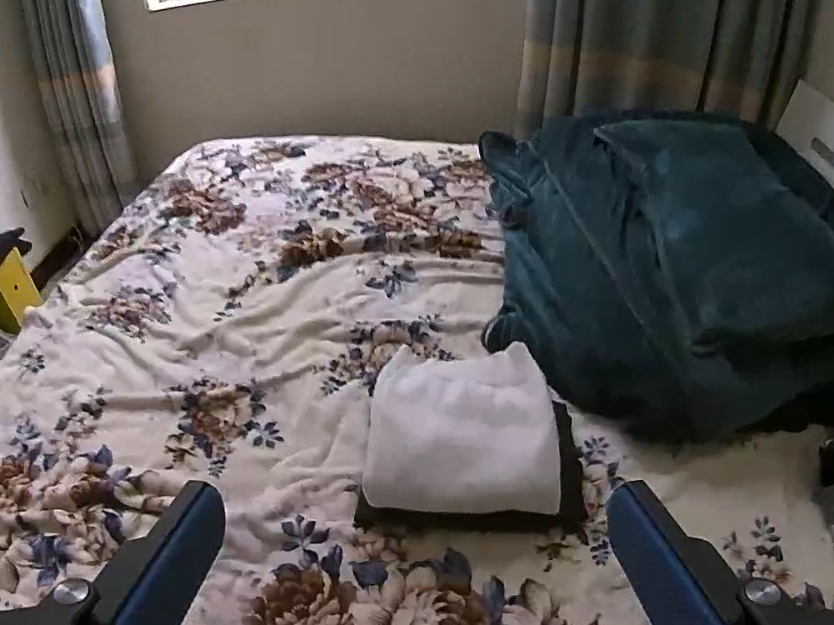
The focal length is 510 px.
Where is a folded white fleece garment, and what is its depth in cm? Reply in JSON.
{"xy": [464, 432], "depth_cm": 63.4}
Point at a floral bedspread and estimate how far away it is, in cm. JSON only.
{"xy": [243, 357], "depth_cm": 81.8}
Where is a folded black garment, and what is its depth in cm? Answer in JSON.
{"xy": [568, 482], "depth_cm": 65.1}
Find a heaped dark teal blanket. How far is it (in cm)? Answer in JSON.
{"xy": [693, 274], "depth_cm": 71.4}
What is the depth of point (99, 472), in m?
0.64
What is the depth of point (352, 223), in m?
1.09
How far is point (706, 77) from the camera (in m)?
1.21
